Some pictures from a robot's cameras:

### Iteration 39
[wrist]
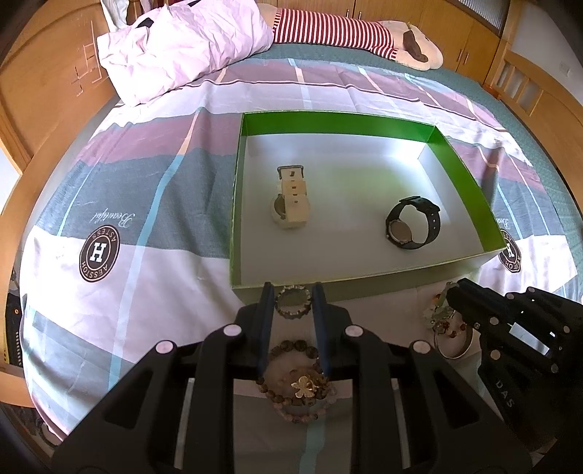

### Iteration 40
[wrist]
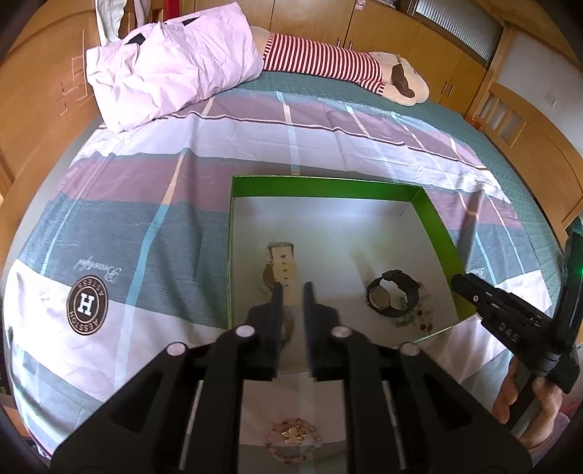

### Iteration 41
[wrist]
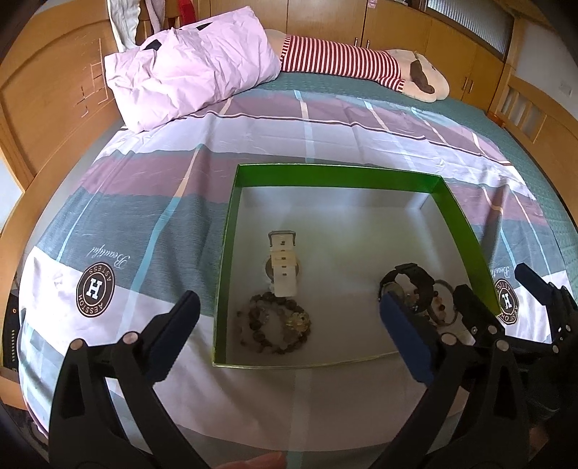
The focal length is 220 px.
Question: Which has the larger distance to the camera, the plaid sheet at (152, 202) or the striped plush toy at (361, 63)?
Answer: The striped plush toy.

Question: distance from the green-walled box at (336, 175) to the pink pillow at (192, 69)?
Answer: 48.1 centimetres.

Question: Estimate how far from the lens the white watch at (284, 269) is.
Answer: 18.5 centimetres.

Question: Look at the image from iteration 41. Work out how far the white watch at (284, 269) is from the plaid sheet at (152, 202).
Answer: 24.6 centimetres.

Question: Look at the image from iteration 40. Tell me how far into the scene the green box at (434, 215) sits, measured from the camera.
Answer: 27.6 centimetres.

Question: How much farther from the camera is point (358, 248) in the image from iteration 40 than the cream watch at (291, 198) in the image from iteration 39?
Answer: 10.9 centimetres.

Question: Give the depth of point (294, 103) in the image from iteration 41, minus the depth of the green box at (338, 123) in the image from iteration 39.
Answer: 26.0 centimetres.

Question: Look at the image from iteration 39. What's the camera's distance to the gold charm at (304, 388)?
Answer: 15.4 centimetres.

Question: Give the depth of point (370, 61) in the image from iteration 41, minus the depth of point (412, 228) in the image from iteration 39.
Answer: 44.5 centimetres.

